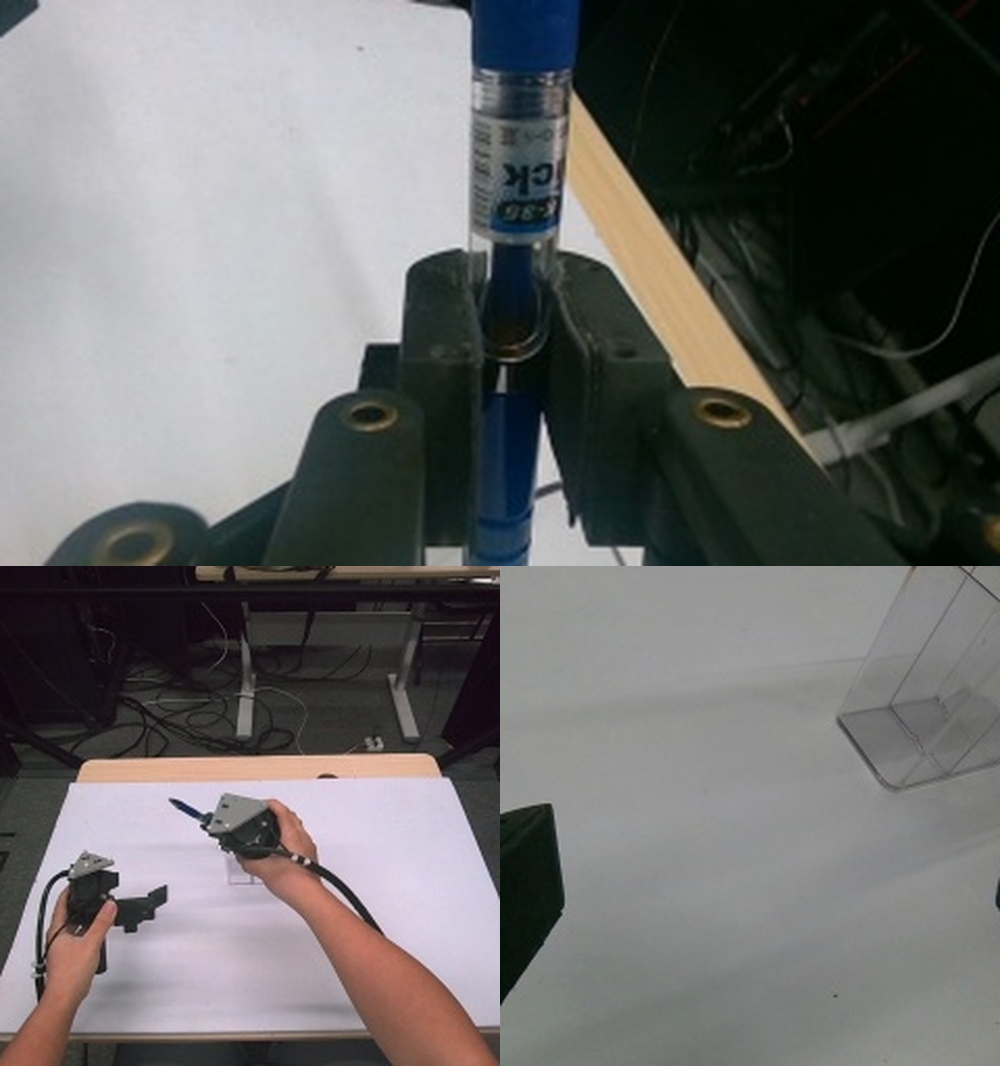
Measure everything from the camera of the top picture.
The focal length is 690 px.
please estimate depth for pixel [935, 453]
~64.4 in

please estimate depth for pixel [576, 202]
~16.2 in

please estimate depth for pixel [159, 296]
~9.3 in

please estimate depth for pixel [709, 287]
~61.6 in

